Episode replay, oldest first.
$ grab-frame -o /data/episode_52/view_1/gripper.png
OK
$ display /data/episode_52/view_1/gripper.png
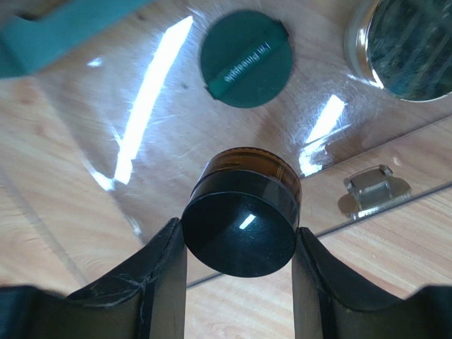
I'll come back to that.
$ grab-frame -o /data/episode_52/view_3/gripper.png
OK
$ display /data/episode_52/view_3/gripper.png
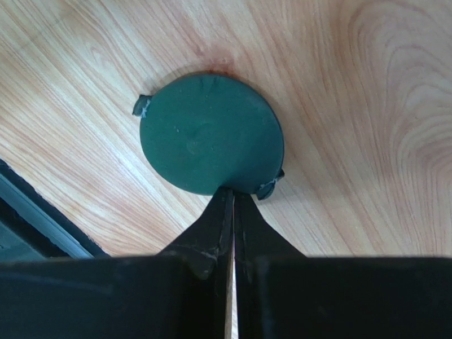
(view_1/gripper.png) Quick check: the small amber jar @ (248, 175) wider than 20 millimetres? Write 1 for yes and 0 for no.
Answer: 1
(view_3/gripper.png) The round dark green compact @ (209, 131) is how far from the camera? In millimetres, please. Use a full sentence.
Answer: The camera depth at the round dark green compact @ (209, 131) is 129 millimetres.
